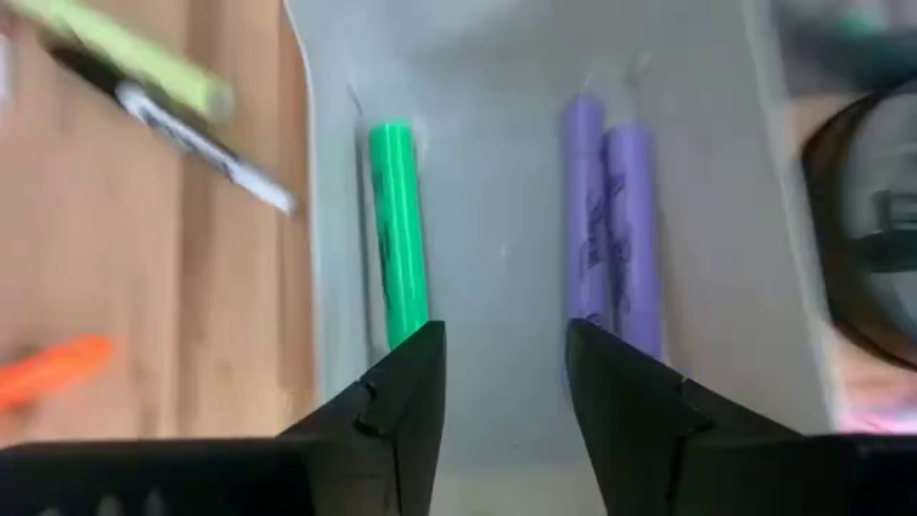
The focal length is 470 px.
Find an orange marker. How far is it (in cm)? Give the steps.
Position in the image: (68, 363)
Edges: (46, 350), (60, 387)
Apparent size = √((60 - 46)² + (387 - 350)²) = 40 px
Physical size ≈ 1.7 cm
Depth = focal length · physical size / apparent size = 470 · 1.7 / 40 = 20.0 cm
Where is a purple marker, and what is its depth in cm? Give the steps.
Position in the image: (588, 264)
Edges: (566, 211), (606, 211)
Apparent size = 606 - 566 = 40 px
Physical size ≈ 1.6 cm
Depth = focal length · physical size / apparent size = 470 · 1.6 / 40 = 18.8 cm
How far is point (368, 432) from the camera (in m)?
0.059
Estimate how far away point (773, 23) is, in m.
0.215
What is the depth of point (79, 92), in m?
0.212
